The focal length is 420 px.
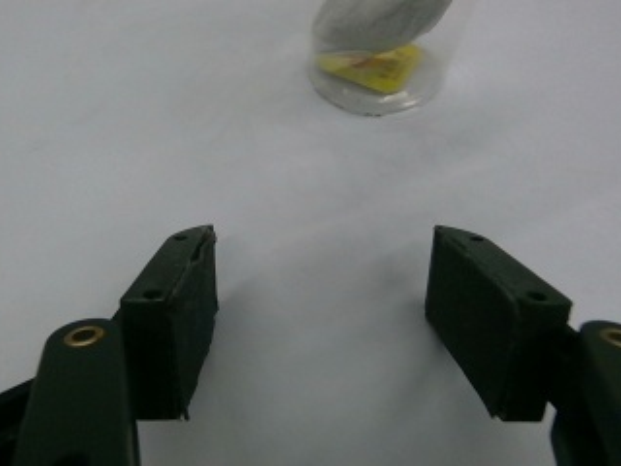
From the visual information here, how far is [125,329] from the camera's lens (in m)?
0.065

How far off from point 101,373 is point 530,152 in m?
0.141

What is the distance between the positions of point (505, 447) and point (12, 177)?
0.533ft

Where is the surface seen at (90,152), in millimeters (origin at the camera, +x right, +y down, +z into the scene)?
(-76, -28, 140)

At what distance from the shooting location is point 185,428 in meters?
0.096

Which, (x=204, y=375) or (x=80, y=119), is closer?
(x=204, y=375)

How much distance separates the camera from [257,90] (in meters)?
0.157

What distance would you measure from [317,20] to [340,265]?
0.078m

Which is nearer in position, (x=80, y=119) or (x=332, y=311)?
(x=332, y=311)

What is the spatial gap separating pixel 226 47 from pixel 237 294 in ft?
0.358

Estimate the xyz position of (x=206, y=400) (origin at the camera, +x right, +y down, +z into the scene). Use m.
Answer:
(-0.025, 0.041, 0.100)

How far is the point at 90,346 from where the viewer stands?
60mm

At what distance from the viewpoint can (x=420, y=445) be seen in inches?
3.80

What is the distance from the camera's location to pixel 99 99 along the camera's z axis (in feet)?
0.503

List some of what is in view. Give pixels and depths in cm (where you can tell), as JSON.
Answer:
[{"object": "small clear cup", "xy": [379, 74]}, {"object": "plain white worktop", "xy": [45, 125], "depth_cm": 14.6}]

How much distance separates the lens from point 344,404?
3.96 inches

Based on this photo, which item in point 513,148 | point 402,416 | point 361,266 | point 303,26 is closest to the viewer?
point 402,416

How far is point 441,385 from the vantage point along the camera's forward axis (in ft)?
0.340
